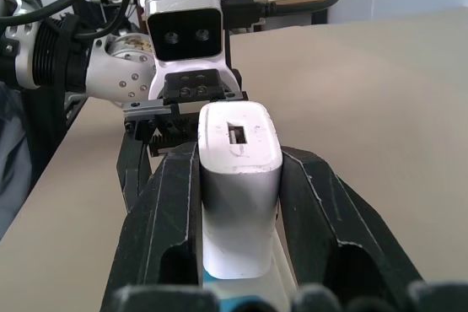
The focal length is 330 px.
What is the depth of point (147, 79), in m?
0.27
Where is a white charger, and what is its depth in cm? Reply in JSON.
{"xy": [241, 158], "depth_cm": 8.7}
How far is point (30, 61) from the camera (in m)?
0.25
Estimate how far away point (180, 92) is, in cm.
19.1
